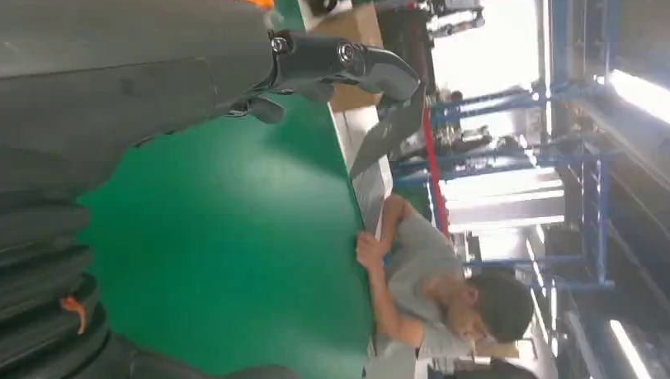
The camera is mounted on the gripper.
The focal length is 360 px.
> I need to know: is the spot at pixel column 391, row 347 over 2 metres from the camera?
No.
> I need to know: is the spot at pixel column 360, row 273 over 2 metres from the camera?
No.
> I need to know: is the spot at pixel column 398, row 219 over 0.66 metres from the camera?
Yes.
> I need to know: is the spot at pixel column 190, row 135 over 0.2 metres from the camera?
Yes.
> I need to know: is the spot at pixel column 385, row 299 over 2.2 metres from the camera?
No.
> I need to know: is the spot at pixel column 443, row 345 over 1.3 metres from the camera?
No.
